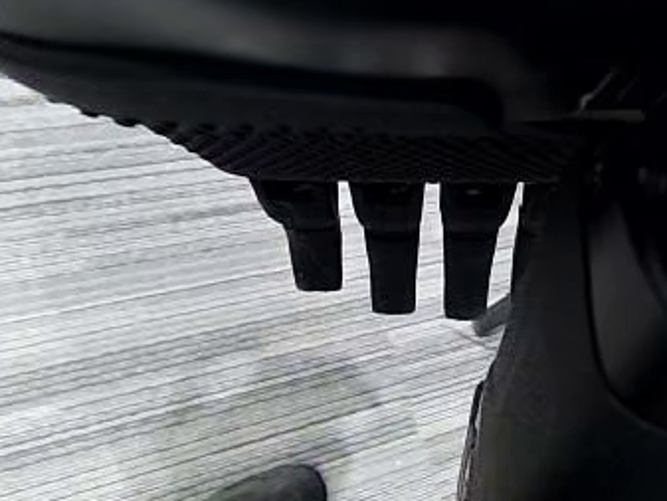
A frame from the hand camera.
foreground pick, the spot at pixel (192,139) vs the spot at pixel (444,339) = The spot at pixel (192,139)
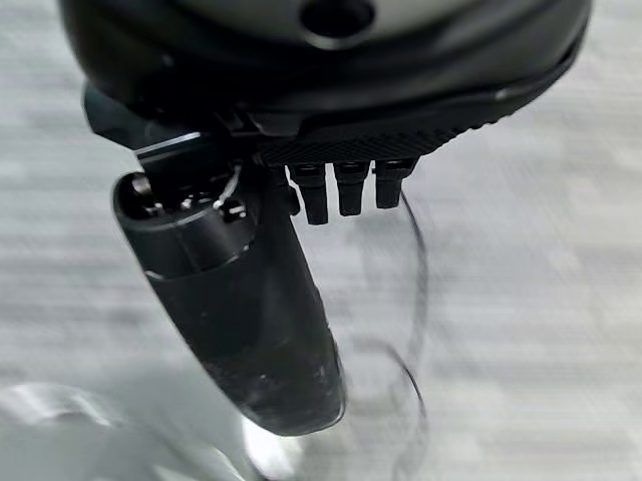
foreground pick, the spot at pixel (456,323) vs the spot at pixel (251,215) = The spot at pixel (251,215)
